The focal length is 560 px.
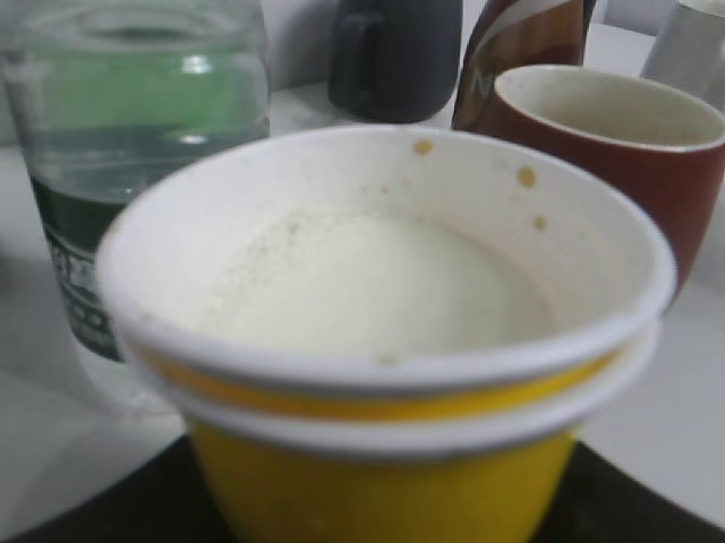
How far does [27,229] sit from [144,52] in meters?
0.16

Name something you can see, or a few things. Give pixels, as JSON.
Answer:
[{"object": "cup", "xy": [385, 476]}]

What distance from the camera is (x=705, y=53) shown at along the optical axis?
0.35 m

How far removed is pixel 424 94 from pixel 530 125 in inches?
8.13

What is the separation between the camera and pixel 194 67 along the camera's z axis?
0.12 metres

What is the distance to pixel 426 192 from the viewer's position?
0.12m

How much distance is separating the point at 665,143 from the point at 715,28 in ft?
0.65

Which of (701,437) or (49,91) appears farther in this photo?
(701,437)

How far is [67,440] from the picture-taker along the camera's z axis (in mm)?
158

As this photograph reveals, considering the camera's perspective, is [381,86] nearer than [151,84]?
No

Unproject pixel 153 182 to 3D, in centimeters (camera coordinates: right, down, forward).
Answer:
(-4.6, -1.5, 12.2)

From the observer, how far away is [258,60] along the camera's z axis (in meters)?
0.40

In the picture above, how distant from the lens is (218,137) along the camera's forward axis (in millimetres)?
127

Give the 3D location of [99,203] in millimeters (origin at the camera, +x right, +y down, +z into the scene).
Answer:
(-58, -11, 123)

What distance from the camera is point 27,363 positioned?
18.0 centimetres

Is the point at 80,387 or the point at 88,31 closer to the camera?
the point at 88,31

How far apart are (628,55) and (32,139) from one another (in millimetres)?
628

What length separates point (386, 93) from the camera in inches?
14.19
